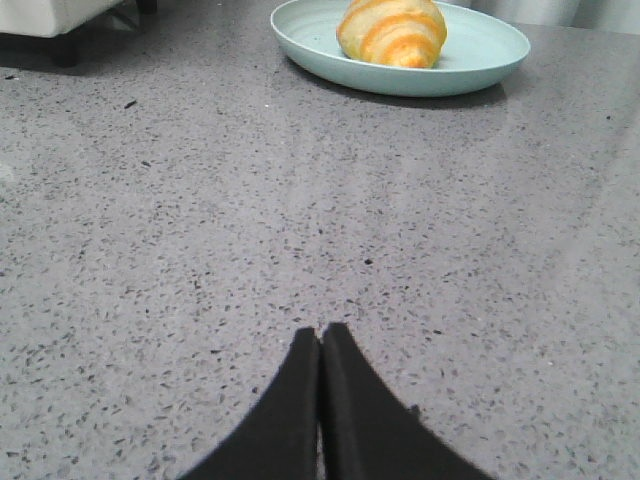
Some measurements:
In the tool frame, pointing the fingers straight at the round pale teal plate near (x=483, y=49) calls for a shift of 14.1 centimeters to the right and 6.7 centimeters up.
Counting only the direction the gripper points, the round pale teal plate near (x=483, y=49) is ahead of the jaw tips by 34.9 centimeters.
